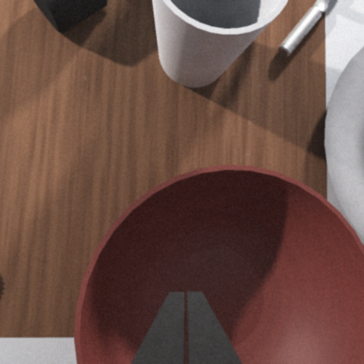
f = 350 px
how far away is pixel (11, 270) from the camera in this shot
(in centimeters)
24.6
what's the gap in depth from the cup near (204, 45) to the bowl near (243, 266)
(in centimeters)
7.0
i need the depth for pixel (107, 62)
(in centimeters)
27.2
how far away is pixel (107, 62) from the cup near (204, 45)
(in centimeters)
10.7
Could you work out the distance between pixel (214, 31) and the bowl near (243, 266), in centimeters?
16.7
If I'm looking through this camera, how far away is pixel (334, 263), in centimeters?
23.5
